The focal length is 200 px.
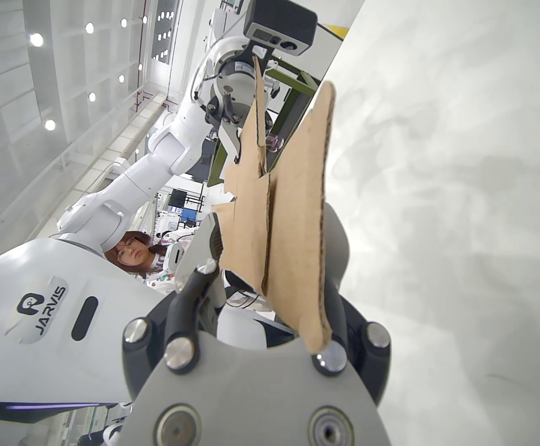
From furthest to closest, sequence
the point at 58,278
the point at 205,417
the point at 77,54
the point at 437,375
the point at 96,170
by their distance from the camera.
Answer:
the point at 96,170, the point at 77,54, the point at 58,278, the point at 437,375, the point at 205,417

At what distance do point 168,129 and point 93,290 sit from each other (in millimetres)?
375

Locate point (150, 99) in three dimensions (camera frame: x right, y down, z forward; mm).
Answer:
(-3284, -3155, 5528)

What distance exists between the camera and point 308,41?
19.2 cm

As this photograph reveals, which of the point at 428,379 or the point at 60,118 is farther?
the point at 60,118

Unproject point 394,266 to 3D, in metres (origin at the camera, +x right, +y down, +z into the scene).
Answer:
(0.178, 0.078, 0.265)

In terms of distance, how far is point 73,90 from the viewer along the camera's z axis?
141.75 inches

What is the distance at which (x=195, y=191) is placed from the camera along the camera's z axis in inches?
195.17

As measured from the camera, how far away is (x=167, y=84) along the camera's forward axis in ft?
17.64

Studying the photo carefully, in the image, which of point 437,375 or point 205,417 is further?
point 437,375

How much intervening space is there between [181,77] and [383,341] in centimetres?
665.3

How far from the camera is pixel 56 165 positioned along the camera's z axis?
12.226ft

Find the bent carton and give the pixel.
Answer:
(295, 190)

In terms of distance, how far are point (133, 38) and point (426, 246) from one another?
22.722ft

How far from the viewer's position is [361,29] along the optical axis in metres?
0.39

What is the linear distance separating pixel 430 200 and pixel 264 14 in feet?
0.90

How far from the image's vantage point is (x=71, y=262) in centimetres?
33.7

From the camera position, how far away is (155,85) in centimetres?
539.6
